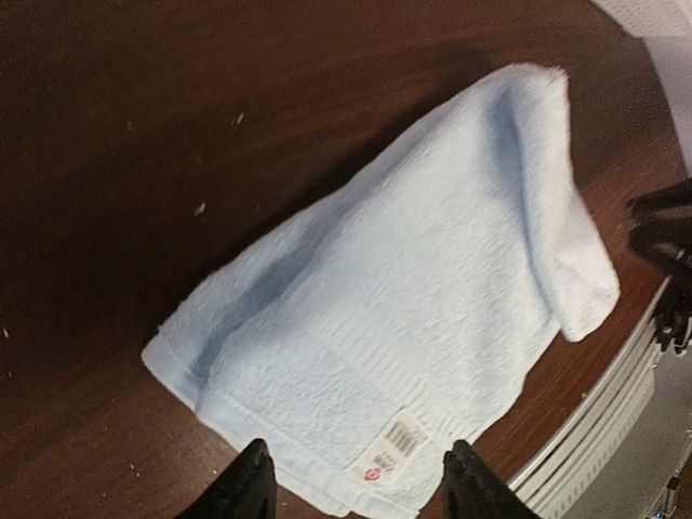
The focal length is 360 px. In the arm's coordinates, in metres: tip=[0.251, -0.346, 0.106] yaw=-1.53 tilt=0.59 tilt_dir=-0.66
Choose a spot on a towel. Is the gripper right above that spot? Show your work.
Towel: at (371, 335)
Where the gripper would land: (297, 387)
Error right in the image ≈ 0.036 m
Error up in the image ≈ 0.022 m
Image right, in the arm's axes = (cos(yaw), sin(yaw)) = (cos(-1.53), sin(-1.53)) = (0.041, -0.999)
Image up, in the arm's axes = (-sin(yaw), cos(yaw)) = (0.999, 0.041)
Move = error right · image right + error up · image up = 0.036 · (0.041, -0.999) + 0.022 · (0.999, 0.041) = (0.023, -0.035) m
New position = tip + move = (0.251, -0.346) + (0.023, -0.035) = (0.274, -0.381) m
Length of the move = √(0.023² + (-0.035)²) = 0.042 m
Lined up (within 0.02 m)? 0.042 ≥ 0.02, so no
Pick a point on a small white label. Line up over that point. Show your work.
Small white label: at (383, 462)
Where the gripper would land: (297, 387)
Error right in the image ≈ 0.047 m
Error up in the image ≈ -0.052 m
Image right, in the arm's axes = (cos(yaw), sin(yaw)) = (cos(-1.53), sin(-1.53)) = (0.041, -0.999)
Image up, in the arm's axes = (-sin(yaw), cos(yaw)) = (0.999, 0.041)
Move = error right · image right + error up · image up = 0.047 · (0.041, -0.999) + (-0.052) · (0.999, 0.041) = (-0.050, -0.049) m
New position = tip + move = (0.251, -0.346) + (-0.050, -0.049) = (0.201, -0.395) m
Length of the move = √((-0.050)² + (-0.049)²) = 0.070 m
Lined up to begin with (within 0.02 m)? 0.070 ≥ 0.02, so no
